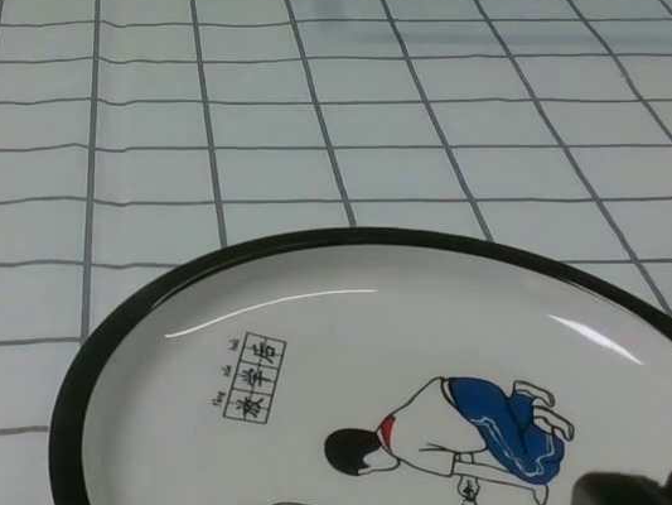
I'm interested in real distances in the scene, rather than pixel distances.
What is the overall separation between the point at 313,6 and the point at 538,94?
0.125 m

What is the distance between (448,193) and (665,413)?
0.448 feet

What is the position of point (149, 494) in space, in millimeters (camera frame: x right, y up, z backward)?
(-47, -61, -285)

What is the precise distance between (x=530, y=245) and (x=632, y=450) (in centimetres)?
10.8

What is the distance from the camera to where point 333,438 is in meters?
0.310

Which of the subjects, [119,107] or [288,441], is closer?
[288,441]

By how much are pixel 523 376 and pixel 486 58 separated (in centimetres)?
23.1

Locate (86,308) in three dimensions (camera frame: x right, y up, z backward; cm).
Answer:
(-7.9, -1.8, -35.4)

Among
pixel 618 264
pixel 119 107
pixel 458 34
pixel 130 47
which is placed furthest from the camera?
pixel 458 34

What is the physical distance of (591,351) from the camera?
34.4cm

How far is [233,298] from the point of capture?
34.6cm

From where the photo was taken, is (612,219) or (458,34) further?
(458,34)

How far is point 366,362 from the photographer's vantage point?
0.337m

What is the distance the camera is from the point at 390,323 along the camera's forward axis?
0.351 metres

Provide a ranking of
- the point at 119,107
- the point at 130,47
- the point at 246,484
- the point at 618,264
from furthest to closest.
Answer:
1. the point at 130,47
2. the point at 119,107
3. the point at 618,264
4. the point at 246,484

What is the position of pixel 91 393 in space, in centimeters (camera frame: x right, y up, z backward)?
(-6.4, -3.7, -29.3)

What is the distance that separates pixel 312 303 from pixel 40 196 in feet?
0.386

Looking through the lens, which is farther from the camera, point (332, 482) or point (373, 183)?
point (373, 183)

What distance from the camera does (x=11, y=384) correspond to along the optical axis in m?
0.323

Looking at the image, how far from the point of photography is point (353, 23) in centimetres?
55.2

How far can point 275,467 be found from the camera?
0.980 feet

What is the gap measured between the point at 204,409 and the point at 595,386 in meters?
0.113

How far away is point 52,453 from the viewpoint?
27.3 cm
